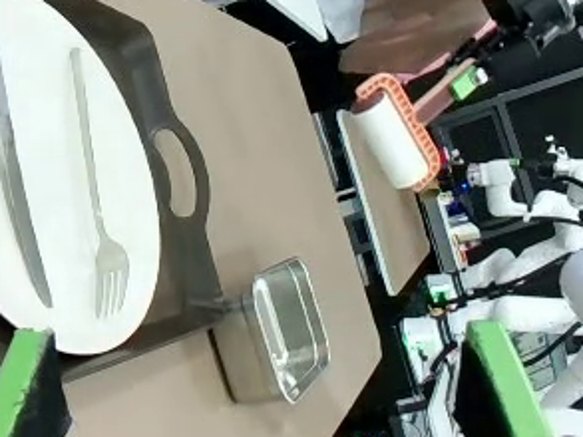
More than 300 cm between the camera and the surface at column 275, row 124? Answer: nope
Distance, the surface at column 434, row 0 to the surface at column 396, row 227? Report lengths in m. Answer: 0.793 m
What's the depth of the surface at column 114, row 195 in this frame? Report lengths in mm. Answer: 529 mm
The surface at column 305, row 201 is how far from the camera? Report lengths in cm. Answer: 108.7 cm
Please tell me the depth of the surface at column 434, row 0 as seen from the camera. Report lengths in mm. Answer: 2017 mm
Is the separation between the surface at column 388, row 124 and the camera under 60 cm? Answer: nope
